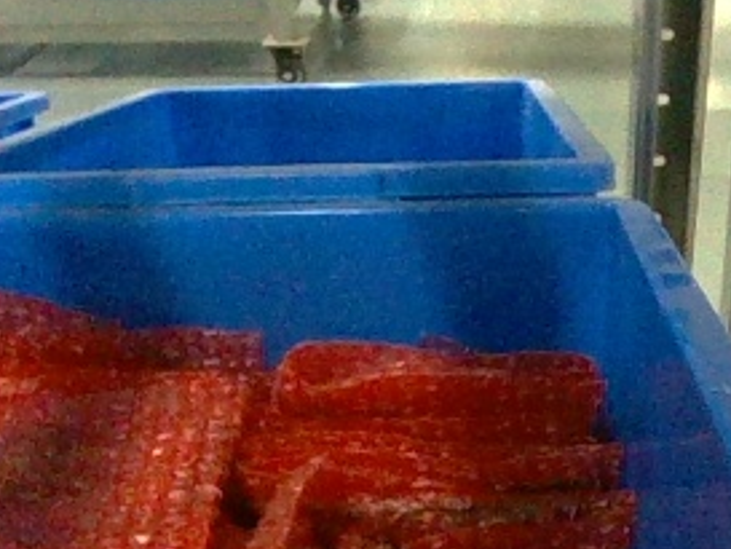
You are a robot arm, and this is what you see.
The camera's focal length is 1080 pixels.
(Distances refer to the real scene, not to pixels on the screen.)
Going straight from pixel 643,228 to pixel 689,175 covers 36.3 cm.
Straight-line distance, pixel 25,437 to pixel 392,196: 19.8 cm.
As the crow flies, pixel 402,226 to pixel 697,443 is 25.5 cm.
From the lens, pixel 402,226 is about 51.7 cm away.
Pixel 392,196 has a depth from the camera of 53.0 cm.
